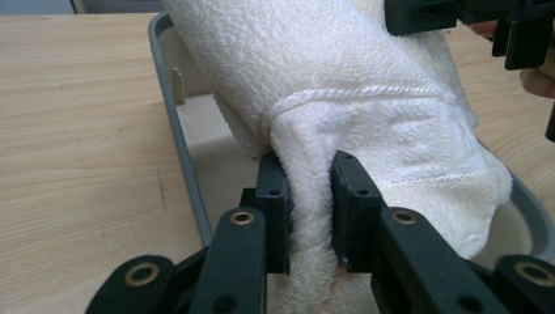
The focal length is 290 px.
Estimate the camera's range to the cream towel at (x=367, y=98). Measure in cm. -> 11.6 centimetres
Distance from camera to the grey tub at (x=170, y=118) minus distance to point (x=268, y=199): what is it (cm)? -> 8.3 centimetres
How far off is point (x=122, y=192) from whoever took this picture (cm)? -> 21.6 centimetres
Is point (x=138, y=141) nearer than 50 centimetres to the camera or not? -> yes
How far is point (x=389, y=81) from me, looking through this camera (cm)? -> 12.6 centimetres
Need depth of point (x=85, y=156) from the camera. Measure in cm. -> 22.9 centimetres
